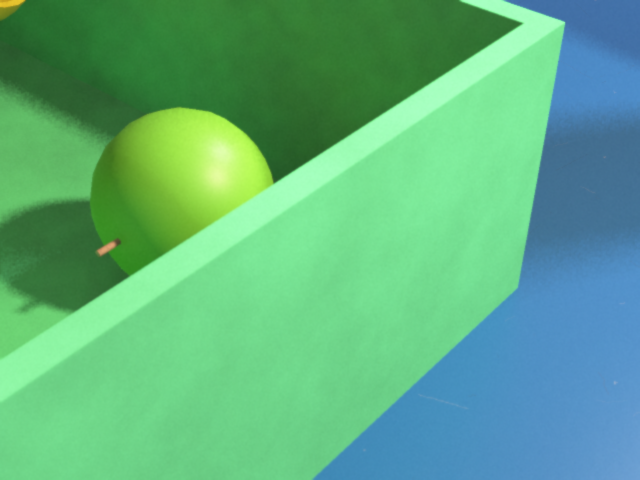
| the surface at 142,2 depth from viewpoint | 495 millimetres. |
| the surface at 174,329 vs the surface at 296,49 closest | The surface at 174,329. |
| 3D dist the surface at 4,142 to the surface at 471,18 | 248 millimetres. |
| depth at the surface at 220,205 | 383 millimetres. |
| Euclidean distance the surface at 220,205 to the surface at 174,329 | 130 millimetres. |
